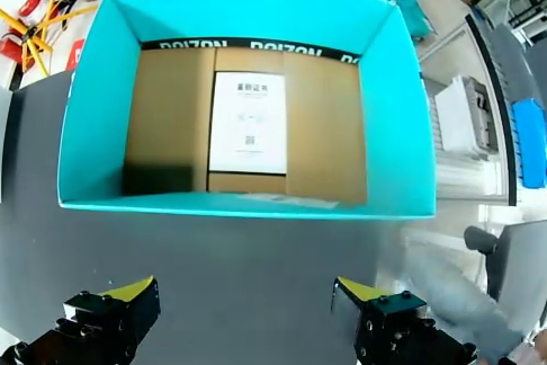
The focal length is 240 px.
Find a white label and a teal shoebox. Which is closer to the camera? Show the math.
White label: at (250, 118), depth ≈ 34.4 cm
Teal shoebox: at (99, 103), depth ≈ 24.7 cm
Comparison: 24.7 < 34.4
Closer: teal shoebox
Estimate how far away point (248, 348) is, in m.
0.352
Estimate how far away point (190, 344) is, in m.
0.351
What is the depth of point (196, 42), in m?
0.320
